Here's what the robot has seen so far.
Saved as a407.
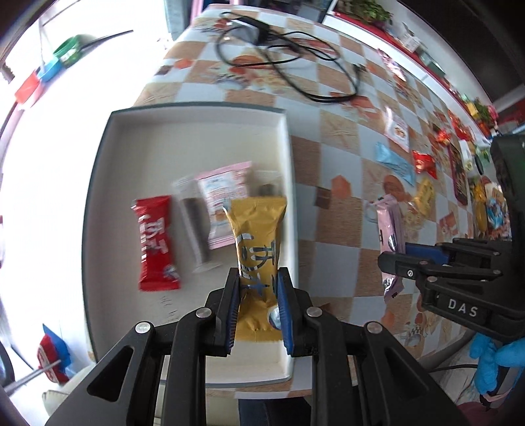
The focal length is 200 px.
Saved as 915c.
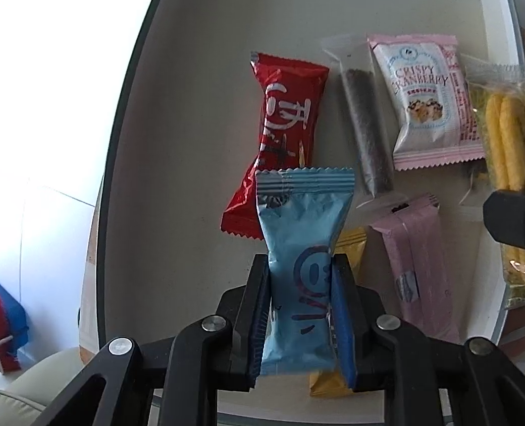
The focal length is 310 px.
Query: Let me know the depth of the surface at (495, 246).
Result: 0.138 m or so.
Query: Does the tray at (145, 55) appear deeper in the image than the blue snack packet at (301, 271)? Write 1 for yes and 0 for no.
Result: 1
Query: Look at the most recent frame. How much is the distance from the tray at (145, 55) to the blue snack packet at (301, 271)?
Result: I'd say 0.125 m.
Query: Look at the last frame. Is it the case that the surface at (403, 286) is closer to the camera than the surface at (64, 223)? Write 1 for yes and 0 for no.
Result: 1
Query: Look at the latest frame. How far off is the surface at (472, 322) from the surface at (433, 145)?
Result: About 0.111 m.
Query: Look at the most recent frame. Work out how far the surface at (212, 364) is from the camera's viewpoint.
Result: 0.071 m from the camera.
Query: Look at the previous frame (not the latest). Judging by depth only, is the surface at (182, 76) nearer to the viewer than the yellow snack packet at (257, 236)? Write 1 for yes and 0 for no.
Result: 0
